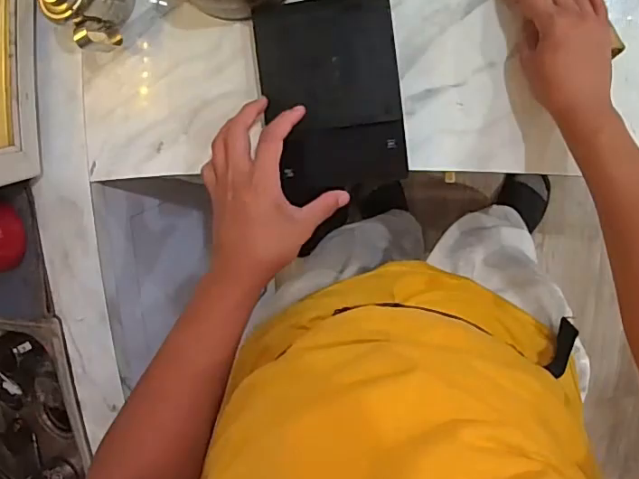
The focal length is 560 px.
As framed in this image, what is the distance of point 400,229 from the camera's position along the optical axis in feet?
3.902

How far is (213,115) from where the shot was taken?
561 millimetres

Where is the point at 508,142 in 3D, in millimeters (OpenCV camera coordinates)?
(181, -97, 514)

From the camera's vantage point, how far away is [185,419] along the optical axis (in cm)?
42.4

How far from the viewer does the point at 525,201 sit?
1303mm

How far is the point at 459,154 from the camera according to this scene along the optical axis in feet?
1.717

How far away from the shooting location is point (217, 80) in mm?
550

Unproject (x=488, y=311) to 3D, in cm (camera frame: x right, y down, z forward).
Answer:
(15.2, 6.3, 48.3)

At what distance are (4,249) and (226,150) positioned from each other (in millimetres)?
342

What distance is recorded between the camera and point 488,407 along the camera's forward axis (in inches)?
12.09

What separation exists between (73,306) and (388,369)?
472 mm

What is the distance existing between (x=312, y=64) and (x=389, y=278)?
0.699 feet

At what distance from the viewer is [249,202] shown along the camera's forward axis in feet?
1.555

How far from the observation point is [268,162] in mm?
479

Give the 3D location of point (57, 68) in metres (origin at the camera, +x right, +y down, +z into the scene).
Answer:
(-0.305, -0.206, 0.579)
